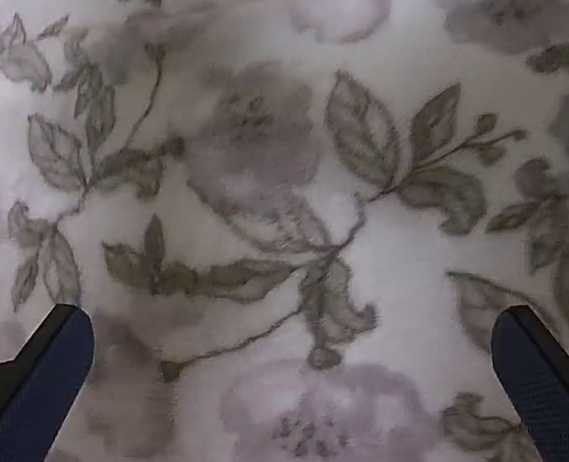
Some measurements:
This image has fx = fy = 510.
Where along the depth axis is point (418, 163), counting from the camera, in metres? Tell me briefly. From the viewpoint of this photo, point (418, 163) is 0.189 metres away.
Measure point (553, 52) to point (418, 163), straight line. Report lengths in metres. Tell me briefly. Taking depth into account, point (553, 52) and point (418, 163) are 0.081 metres apart.
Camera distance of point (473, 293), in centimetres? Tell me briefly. From the viewpoint of this photo, point (473, 293) is 17.5 centimetres away.
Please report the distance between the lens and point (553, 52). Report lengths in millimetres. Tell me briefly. Point (553, 52) has a depth from the camera of 185 millimetres.
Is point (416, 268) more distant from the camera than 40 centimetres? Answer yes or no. No
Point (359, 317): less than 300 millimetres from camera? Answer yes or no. Yes
